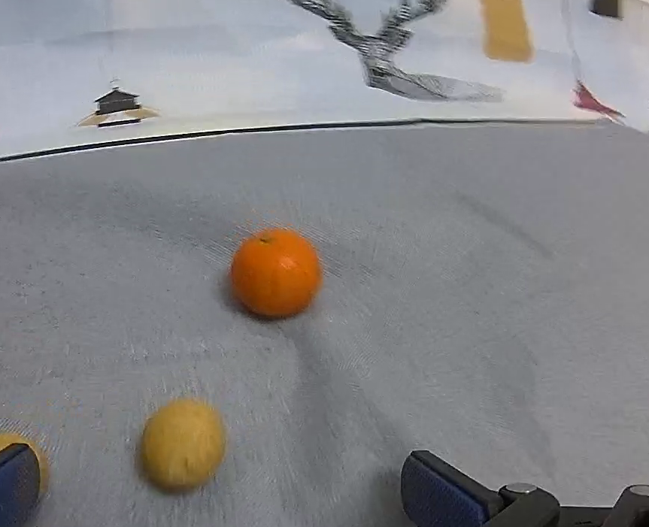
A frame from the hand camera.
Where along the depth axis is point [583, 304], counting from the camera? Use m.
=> 0.254 m
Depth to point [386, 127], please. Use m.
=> 0.411 m
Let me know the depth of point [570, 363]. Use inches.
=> 8.6 in
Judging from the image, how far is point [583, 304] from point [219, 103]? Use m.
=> 0.296 m
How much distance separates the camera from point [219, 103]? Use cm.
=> 41.6 cm
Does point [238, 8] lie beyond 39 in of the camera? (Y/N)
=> N
